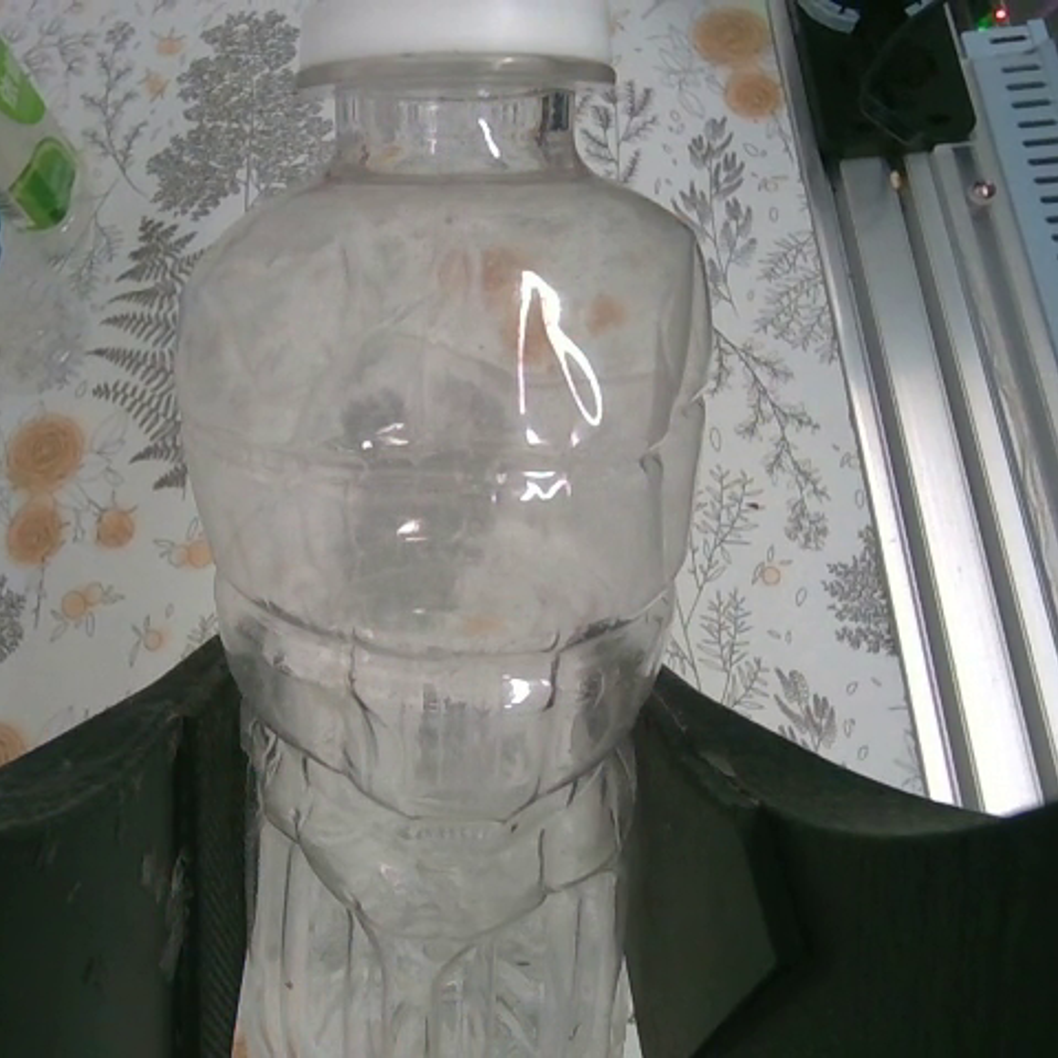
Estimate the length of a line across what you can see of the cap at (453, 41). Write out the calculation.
Actual span: about 2.8 cm
Edge pixels: (303, 41), (609, 41)
Span in the image = 609 - 303 = 306 px
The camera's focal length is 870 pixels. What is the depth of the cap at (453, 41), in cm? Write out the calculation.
Distance from the camera = focal length * actual span / span in the image = 870 * 2.8 / 306 = 8.0 cm
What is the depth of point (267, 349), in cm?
8.0
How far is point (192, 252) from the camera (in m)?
0.442
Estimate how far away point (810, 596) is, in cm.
35.1
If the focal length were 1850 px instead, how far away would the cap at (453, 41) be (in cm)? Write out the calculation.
Distance from the camera = focal length * actual span / span in the image = 1850 * 2.8 / 306 = 16.9 cm
